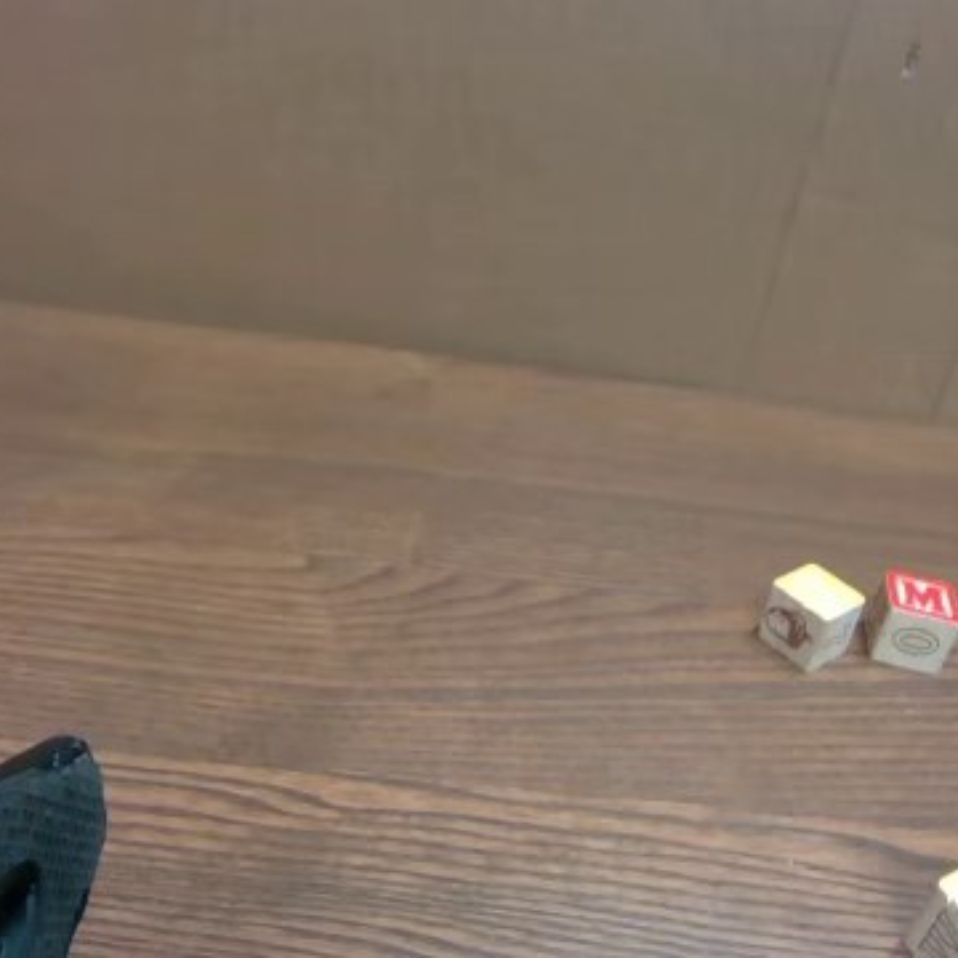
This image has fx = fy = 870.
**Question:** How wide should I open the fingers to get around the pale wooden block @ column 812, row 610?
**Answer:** 3.8 centimetres.

